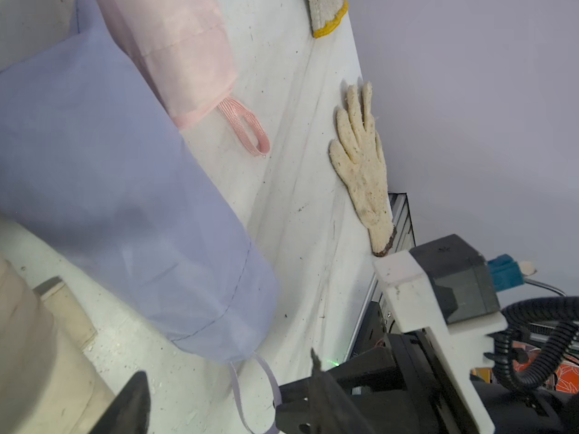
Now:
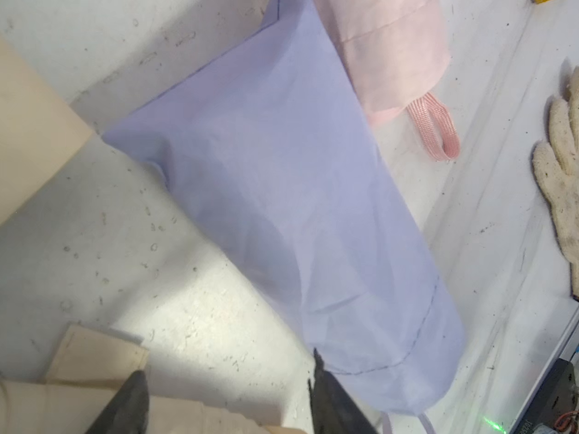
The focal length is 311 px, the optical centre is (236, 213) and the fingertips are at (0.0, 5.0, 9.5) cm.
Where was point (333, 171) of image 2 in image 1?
[142, 162]
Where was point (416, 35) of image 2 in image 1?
[198, 54]
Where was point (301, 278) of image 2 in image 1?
[123, 256]
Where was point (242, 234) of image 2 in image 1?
[55, 216]
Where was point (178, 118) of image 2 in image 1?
out of view
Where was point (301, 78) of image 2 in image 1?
[98, 84]
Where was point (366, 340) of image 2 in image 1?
[193, 301]
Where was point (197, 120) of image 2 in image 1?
out of view
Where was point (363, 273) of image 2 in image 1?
[179, 245]
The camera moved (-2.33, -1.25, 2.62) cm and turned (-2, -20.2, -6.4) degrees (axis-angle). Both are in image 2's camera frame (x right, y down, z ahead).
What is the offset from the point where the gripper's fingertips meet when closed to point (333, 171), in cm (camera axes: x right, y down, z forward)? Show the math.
In image 1: (142, 162)
Lens distortion: small
With the camera's turn undone = (142, 162) rotated by (2, 20.2, 6.4) degrees = (261, 149)
Shift in x = 261 - 333 = -72 px
Pixels from centre = 261 - 236 = 25 px
Depth = (focal length * move right - pixels from centre * move ahead) / shift = (311 * (-2.33) - 25 * 2.62) / (-72) = (-724.63 - 65.5) / (-72) = -790.13 / (-72) = 11.0 cm
Right of the camera = (x - centre x) * depth / focal length = (333 - 236) * 11.0 / 311 = 3.4 cm
Down from the camera = (y - centre y) * depth / focal length = (171 - 213) * 11.0 / 311 = -1.5 cm
Offset = (right, down, depth) - fingertips = (3.4, -1.5, 11.0) - (0.0, 5.0, 9.5) = (3.4, -6.5, 1.5) cm
Would closing now pinch that exact spot? no
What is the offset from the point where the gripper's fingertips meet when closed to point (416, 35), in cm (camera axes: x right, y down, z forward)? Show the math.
In image 1: (198, 54)
Lens distortion: small
With the camera's turn undone = (198, 54) rotated by (2, 20.2, 6.4) degrees = (329, 38)
Shift in x = 329 - 416 = -87 px
Pixels from centre = 329 - 236 = 93 px
Depth = (focal length * move right - pixels from centre * move ahead) / shift = (311 * (-2.33) - 93 * 2.62) / (-87) = (-724.63 - 243.66) / (-87) = -968.29 / (-87) = 11.1 cm
Right of the camera ≈ 6.4 cm
Down from the camera ≈ -5.9 cm
Offset = (right, down, depth) - fingertips = (6.4, -5.9, 11.1) - (0.0, 5.0, 9.5) = (6.4, -10.9, 1.6) cm
Would closing now pinch that exact spot? no
